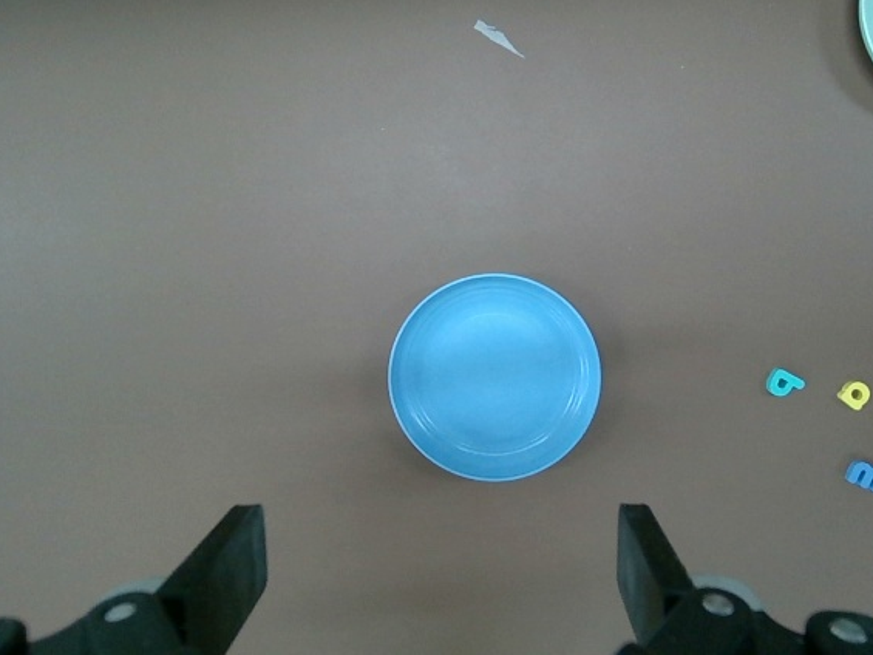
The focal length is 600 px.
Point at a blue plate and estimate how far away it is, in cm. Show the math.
Location: (495, 357)
Edge pixels: (420, 451), (569, 302)
Apparent size = √((569 - 420)² + (451 - 302)²) = 211 px
Real size ≈ 19.7 cm
Distance from the camera = focal length · real size / apparent size = 600 · 19.7 / 211 = 56.0 cm
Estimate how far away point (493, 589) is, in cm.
60.0
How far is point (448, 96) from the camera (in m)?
0.560
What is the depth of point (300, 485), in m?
0.591
